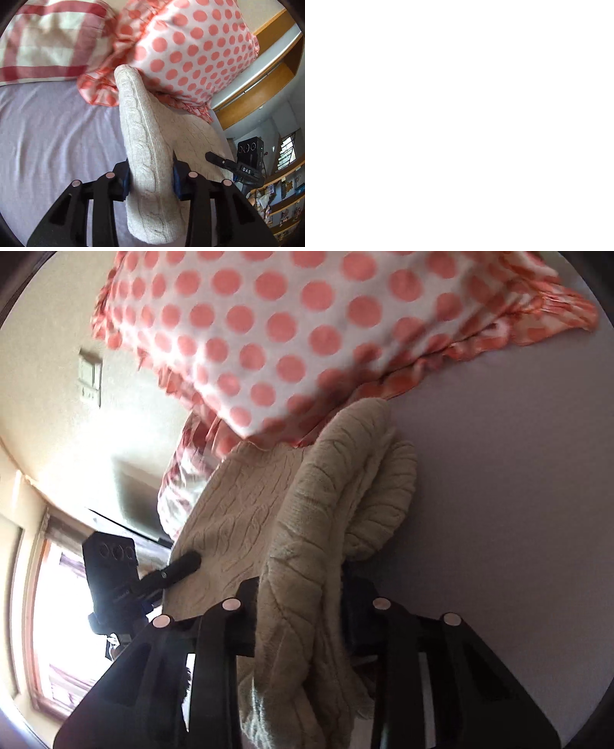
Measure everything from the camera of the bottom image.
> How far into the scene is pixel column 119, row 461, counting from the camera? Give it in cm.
66.7 cm
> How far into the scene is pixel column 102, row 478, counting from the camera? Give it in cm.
79.3 cm
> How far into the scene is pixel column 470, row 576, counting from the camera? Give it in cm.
9.6 cm
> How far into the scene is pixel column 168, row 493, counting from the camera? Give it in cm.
48.2 cm
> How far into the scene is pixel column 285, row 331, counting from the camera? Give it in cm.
17.1 cm
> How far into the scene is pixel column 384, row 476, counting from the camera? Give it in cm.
12.6 cm
